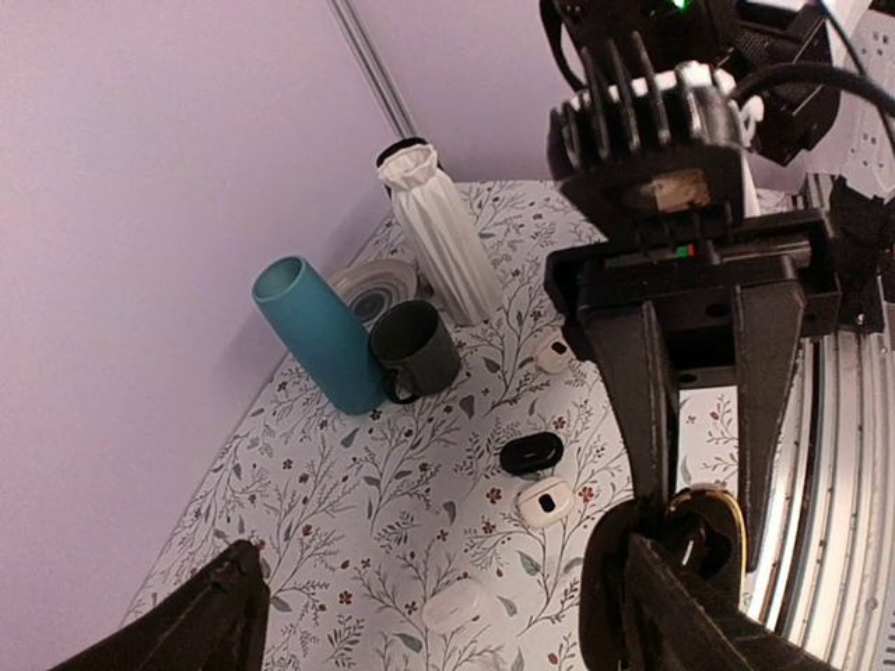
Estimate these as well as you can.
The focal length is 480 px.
The tall teal cylinder located at (325,336): nearer than 10 in to the end effector's fingertips?
no
